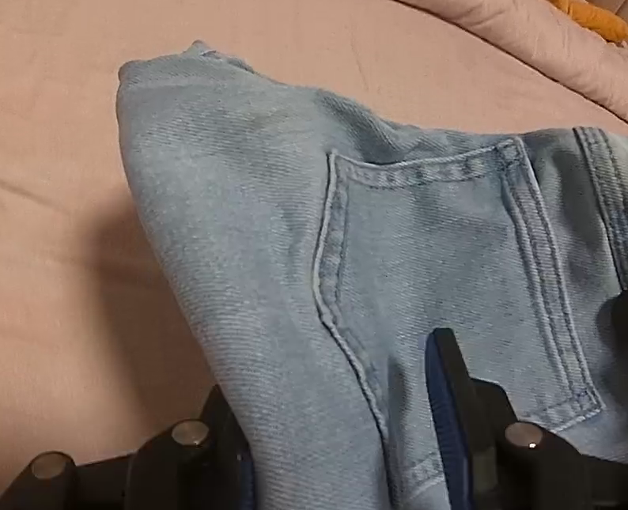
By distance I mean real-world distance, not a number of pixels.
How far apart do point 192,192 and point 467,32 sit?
0.62 m

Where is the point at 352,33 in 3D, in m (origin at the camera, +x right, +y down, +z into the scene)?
(0.036, -0.227, 0.463)

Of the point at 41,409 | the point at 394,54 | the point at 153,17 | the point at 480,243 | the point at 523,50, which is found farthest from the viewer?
the point at 523,50

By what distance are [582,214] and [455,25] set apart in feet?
1.84

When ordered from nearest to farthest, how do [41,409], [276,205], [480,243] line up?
1. [276,205]
2. [480,243]
3. [41,409]

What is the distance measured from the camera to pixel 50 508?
63 millimetres

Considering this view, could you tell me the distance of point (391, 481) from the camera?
10.7 centimetres

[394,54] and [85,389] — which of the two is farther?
[394,54]

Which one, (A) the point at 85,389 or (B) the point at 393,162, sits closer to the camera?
(B) the point at 393,162

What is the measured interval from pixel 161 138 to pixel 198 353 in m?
0.12

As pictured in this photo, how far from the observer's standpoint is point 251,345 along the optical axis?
0.10 meters

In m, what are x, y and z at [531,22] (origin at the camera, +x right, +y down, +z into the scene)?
(0.319, -0.347, 0.614)

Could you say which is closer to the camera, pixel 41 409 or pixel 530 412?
pixel 530 412

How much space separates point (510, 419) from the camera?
85 millimetres

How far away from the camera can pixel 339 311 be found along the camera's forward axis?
0.12m

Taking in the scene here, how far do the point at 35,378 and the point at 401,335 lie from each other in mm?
151

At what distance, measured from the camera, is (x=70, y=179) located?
0.24 metres

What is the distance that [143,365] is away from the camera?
0.658ft

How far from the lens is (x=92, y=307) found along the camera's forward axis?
0.20 m

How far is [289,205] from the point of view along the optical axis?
12.6cm

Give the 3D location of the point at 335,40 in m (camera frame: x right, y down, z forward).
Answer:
(0.018, -0.206, 0.438)

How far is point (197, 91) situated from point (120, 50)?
226 mm

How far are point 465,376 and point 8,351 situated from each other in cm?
18.2
